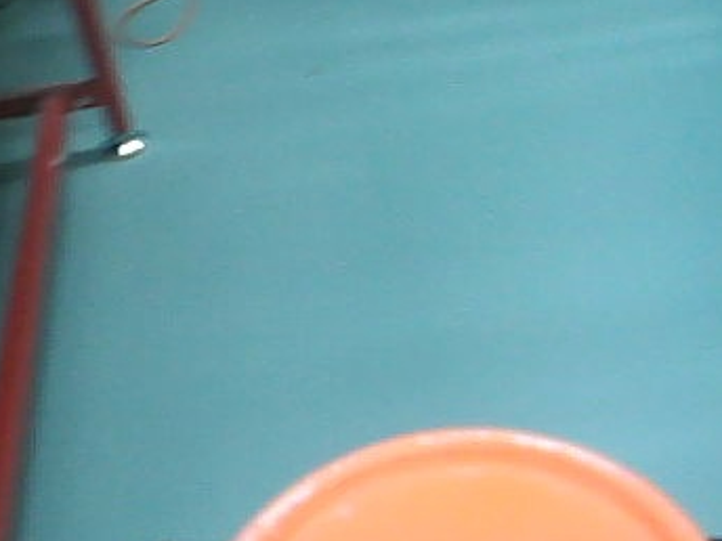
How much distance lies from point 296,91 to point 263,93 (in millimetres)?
74

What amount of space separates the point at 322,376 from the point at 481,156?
652 mm

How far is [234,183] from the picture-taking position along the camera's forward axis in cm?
202.5

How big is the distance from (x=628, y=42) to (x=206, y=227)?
1.06 m

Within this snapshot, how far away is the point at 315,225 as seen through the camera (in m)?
1.89

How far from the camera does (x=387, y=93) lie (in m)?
2.27

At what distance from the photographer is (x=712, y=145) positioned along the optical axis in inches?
76.78

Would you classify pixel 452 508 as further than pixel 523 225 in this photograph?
No

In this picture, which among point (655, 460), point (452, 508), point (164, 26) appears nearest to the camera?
point (452, 508)

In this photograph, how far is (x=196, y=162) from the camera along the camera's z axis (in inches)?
82.35

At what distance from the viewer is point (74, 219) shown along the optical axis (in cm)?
203.2

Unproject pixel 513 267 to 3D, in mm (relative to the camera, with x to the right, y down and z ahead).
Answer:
(256, -6, 1734)

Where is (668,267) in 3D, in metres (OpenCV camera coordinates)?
(0.507, -0.006, 1.675)

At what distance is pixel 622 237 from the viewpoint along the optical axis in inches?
69.08

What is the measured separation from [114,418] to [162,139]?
800 mm

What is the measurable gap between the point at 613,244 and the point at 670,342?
0.858 ft

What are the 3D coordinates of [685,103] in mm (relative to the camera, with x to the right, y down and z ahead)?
(662, -342, 2087)

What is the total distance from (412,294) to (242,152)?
59.0 cm

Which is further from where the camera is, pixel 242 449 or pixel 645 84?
pixel 645 84

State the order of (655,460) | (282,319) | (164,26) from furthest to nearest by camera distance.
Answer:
(164,26)
(282,319)
(655,460)

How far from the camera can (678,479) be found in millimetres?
1333

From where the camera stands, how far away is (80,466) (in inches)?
58.91

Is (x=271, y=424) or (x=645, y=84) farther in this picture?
(x=645, y=84)
